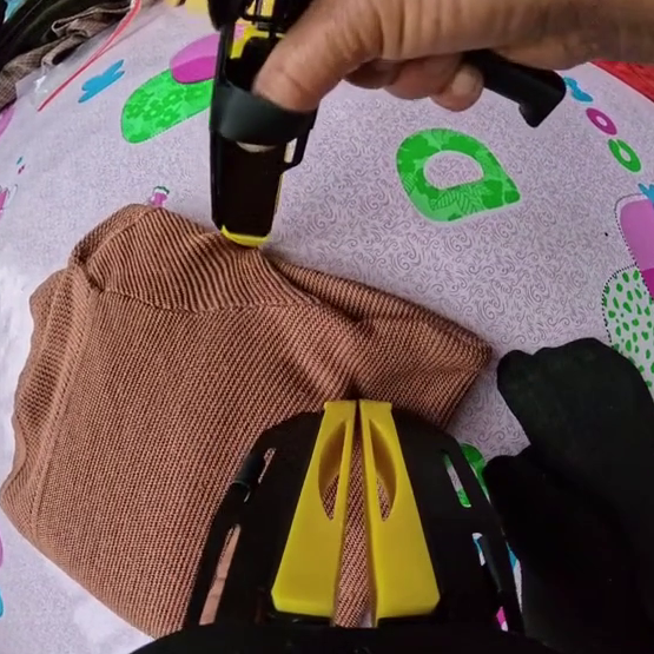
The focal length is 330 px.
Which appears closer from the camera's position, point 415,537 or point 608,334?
point 415,537

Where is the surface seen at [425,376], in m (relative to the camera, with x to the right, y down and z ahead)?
(0.049, 0.023, 0.158)

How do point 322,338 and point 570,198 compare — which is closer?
point 322,338

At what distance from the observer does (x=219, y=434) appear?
149 mm

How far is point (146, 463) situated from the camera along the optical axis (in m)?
0.147

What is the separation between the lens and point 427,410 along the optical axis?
151 millimetres

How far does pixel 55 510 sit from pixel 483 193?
1.132 ft

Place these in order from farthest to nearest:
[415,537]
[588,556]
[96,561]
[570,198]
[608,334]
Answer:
[570,198] → [608,334] → [96,561] → [588,556] → [415,537]

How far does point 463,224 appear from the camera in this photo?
20.7 cm

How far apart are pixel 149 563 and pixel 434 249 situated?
245 mm

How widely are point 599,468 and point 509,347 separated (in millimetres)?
87

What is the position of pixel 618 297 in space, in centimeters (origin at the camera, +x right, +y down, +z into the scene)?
(20.3, -3.4, 18.3)

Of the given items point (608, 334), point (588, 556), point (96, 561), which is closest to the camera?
point (588, 556)

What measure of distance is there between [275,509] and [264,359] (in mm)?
92

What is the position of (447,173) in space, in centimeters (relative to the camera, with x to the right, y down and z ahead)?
(8.2, -11.2, 22.0)

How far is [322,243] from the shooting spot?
212mm

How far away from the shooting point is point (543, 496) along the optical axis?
0.121 meters

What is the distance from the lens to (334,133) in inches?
9.41

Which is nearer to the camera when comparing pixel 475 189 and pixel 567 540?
pixel 567 540

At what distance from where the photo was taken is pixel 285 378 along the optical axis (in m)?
0.156

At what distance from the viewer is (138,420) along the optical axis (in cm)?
15.5

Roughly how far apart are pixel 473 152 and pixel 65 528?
371 mm
